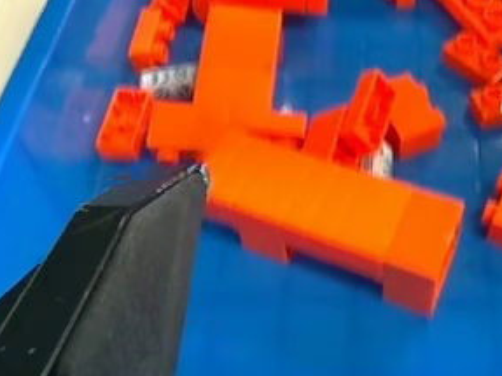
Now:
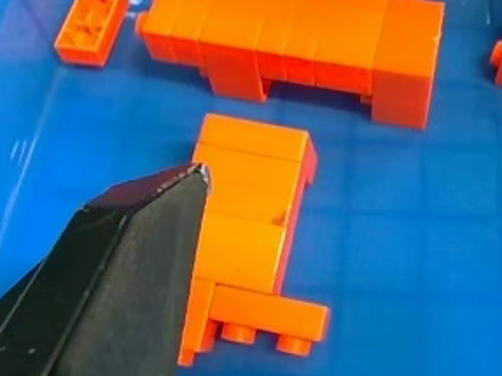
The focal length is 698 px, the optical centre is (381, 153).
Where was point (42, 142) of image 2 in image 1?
hidden
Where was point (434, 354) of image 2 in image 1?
out of view
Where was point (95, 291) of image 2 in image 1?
on the gripper
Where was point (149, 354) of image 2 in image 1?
on the gripper
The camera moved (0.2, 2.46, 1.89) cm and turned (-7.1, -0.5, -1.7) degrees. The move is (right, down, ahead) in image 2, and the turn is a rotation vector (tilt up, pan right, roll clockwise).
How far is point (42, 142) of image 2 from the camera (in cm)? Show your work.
In image 1: hidden, so can't triangulate
Depth ~ 21.8 cm
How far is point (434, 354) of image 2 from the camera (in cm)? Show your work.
In image 1: out of view, so can't triangulate
Depth ~ 18.6 cm
